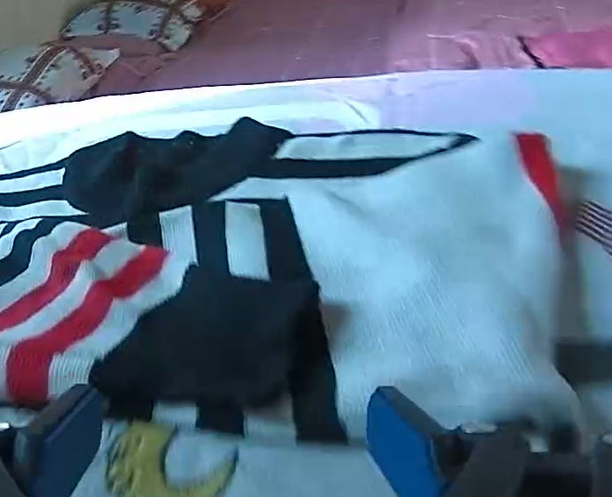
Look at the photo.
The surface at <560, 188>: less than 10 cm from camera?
no
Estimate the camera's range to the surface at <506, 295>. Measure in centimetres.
25.1
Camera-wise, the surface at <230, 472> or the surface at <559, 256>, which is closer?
surface at <230, 472>
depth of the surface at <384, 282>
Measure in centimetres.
28.1
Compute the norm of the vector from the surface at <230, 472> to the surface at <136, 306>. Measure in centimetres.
9.9
